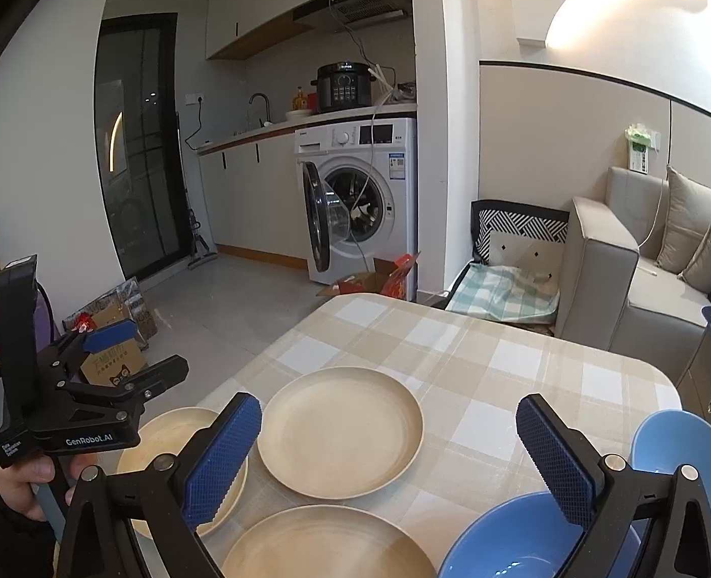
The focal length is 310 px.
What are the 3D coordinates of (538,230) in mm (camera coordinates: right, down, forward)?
(958, -327, 1410)

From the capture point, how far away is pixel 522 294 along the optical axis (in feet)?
4.464

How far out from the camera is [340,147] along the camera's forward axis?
1245mm

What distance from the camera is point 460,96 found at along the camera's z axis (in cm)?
106.6

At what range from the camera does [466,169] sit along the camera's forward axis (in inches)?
51.19

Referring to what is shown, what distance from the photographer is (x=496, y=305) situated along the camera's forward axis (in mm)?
1291

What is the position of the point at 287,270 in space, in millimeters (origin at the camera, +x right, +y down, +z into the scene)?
(-432, -120, 1926)

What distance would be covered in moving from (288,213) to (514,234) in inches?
50.60

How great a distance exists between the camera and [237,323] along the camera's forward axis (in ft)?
4.745

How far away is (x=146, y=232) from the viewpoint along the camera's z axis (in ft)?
6.219

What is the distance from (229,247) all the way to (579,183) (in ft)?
7.829

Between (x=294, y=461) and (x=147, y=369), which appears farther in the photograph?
(x=294, y=461)

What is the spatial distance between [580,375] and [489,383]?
0.155 metres

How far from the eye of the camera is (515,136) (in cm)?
129.2

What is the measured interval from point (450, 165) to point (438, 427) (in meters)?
1.049

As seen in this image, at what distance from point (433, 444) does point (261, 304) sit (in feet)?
4.577

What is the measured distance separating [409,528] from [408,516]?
0.046 feet

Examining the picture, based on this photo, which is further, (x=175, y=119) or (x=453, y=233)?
(x=175, y=119)

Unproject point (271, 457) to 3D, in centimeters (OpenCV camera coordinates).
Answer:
(-10.3, 19.3, 31.4)

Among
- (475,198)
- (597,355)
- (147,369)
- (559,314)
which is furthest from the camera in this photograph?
(475,198)

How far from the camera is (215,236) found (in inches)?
92.80

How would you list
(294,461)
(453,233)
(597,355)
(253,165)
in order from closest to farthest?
1. (294,461)
2. (597,355)
3. (453,233)
4. (253,165)

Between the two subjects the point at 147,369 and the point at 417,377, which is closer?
the point at 147,369
